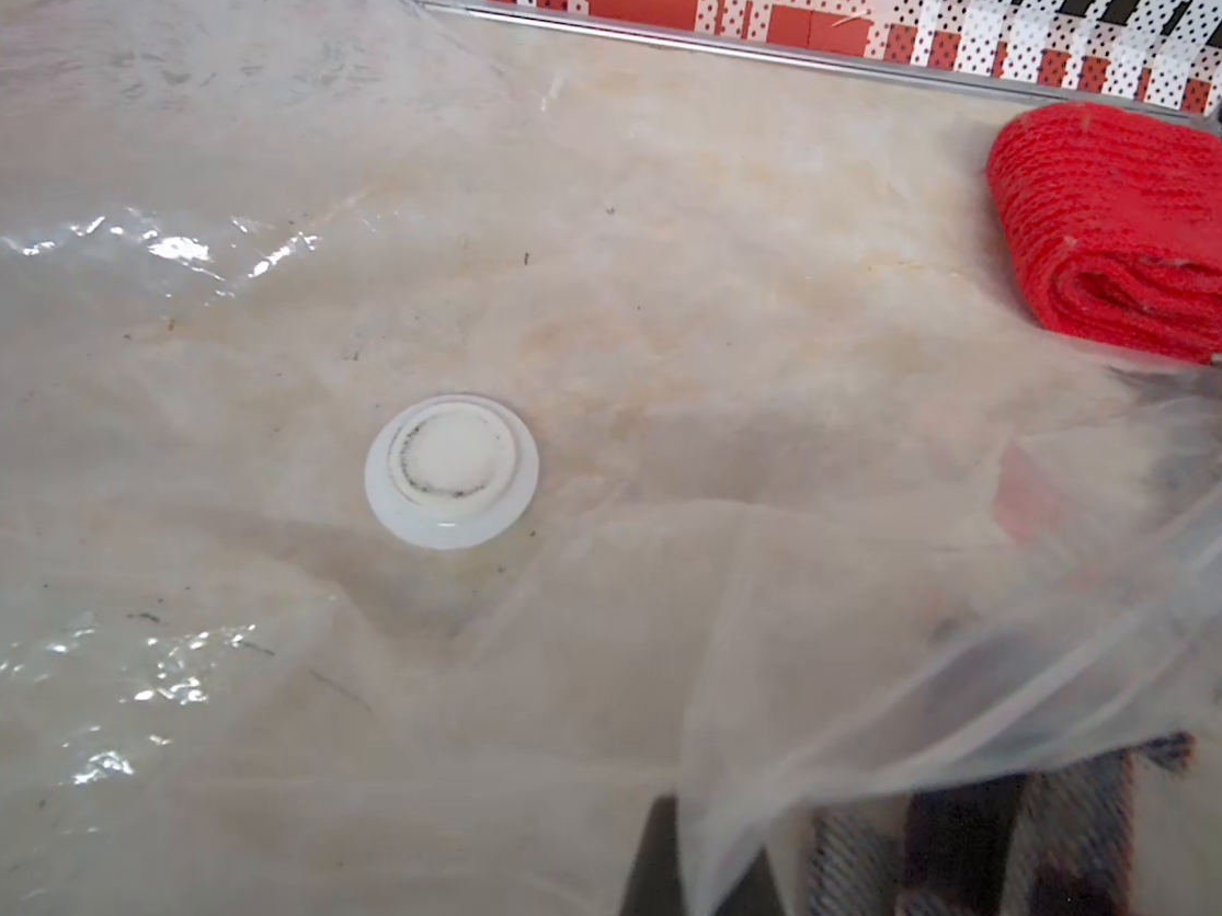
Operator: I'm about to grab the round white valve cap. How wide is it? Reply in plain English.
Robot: The round white valve cap has a width of 0.056 meters.
